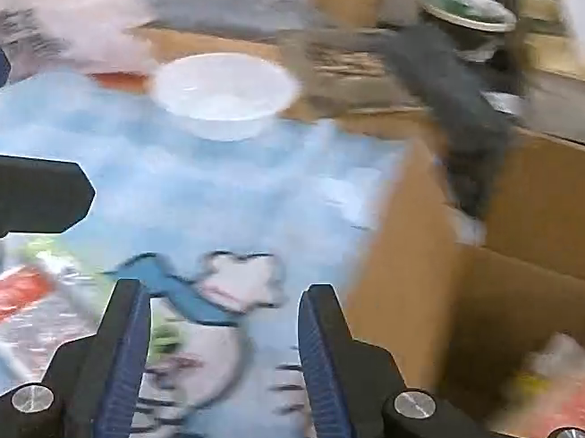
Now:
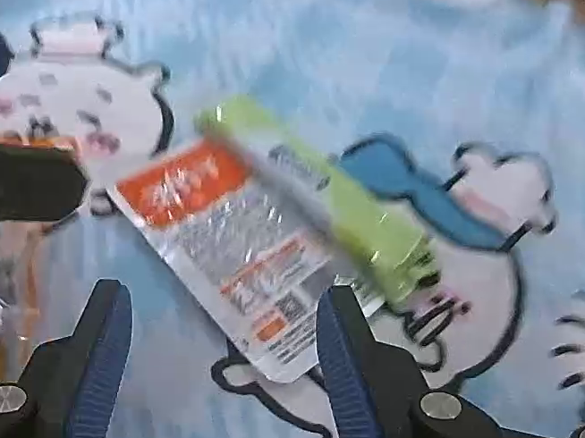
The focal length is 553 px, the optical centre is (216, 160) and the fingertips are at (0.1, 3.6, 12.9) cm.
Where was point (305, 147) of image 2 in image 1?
[89, 266]
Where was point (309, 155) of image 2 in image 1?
[91, 272]
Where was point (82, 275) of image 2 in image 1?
out of view
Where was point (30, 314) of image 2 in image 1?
out of view
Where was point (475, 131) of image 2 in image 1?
[222, 241]
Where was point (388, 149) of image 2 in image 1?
[153, 262]
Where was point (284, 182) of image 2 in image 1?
[74, 291]
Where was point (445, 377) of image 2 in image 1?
[182, 412]
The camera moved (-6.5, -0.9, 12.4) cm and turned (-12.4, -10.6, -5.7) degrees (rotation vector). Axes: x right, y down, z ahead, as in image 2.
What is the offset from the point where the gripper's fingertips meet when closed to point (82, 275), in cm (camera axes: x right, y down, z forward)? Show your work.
Same point in image 1: out of view, so can't triangulate
Estimated depth ≈ 23.4 cm
Right of the camera ≈ -5.9 cm
Down from the camera ≈ 5.1 cm
From the fingertips = (right, down, depth) - fingertips = (-5.9, 5.1, 23.4) - (0.1, 3.6, 12.9) = (-6.0, 1.5, 10.5) cm
Between the fingers? no
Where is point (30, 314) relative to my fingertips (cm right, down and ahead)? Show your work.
Same point in image 1: out of view, so can't triangulate
Estimated depth ≈ 20.9 cm
Right of the camera ≈ -7.5 cm
Down from the camera ≈ 6.2 cm
From the fingertips = (right, down, depth) - fingertips = (-7.5, 6.2, 20.9) - (0.1, 3.6, 12.9) = (-7.6, 2.6, 8.0) cm
Between the fingers? no
